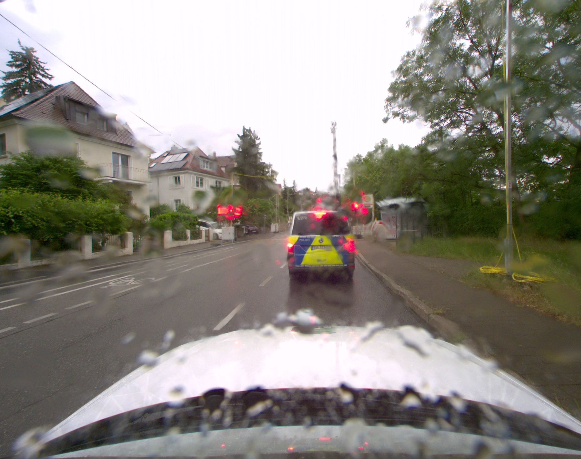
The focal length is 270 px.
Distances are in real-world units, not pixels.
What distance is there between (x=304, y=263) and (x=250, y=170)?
4065 cm

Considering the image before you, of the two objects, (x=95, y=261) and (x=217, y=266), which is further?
(x=95, y=261)

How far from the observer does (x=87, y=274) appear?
9398 mm

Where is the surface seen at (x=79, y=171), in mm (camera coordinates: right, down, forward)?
(-11188, -3070, 15177)

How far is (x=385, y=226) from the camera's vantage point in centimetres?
1858

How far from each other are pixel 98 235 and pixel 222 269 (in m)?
8.45

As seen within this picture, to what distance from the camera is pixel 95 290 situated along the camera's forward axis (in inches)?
270

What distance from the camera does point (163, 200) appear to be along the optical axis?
3696 cm

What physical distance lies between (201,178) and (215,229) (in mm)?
15093

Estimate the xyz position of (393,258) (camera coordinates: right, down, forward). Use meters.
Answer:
(4.12, 1.13, 10.42)

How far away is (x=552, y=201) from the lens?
1015 cm

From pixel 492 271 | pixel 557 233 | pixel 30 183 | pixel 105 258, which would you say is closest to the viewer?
pixel 492 271

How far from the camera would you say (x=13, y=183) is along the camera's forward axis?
13967mm

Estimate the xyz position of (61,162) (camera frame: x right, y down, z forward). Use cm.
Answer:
(-1207, -350, 1515)

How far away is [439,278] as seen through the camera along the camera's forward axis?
6.29 meters

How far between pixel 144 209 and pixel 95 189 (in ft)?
31.7

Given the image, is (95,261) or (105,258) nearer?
(95,261)

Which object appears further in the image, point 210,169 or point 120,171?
point 210,169

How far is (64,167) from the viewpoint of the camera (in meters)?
15.2

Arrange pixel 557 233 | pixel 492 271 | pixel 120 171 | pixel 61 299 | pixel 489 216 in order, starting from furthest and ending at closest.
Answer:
pixel 120 171
pixel 489 216
pixel 557 233
pixel 61 299
pixel 492 271

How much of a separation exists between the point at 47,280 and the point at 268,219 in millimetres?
36473

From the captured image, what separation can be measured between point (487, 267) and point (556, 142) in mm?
9727

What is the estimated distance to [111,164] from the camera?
2141 cm
